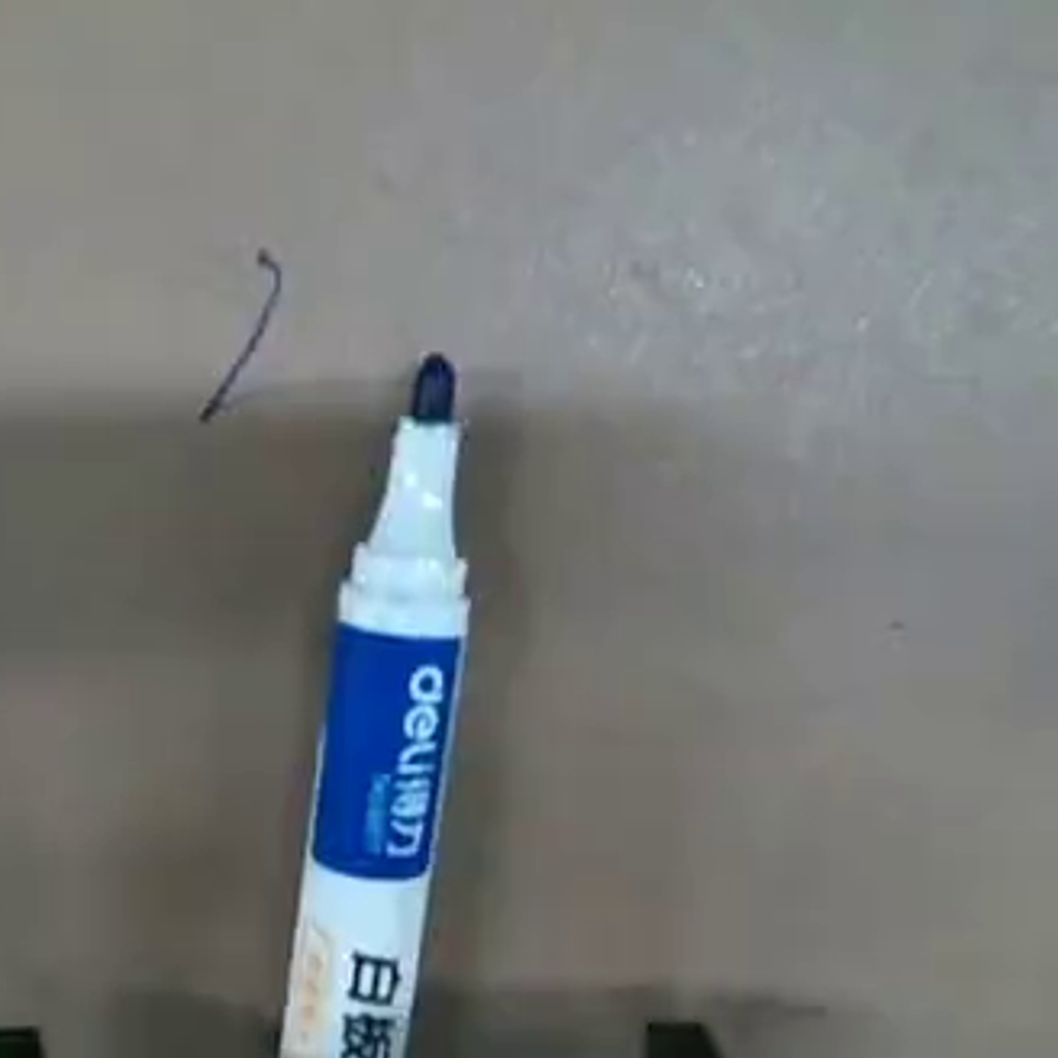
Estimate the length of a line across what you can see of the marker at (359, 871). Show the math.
Real size ≈ 1.5 cm
Opposite edges: (304, 864), (431, 881)
Size in pixels = √((431 − 304)² + (881 − 864)²) = 128 px
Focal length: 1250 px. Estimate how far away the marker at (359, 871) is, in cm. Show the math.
Distance = focal length × real size ÷ size in pixels = 1250 × 1.5 ÷ 128 = 14.6 cm
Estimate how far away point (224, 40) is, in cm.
13.9
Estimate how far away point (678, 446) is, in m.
0.144
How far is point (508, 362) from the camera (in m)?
0.144
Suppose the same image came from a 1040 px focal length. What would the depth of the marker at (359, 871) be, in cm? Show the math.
Distance = focal length × real size ÷ size in pixels = 1040 × 1.5 ÷ 128 = 12.2 cm
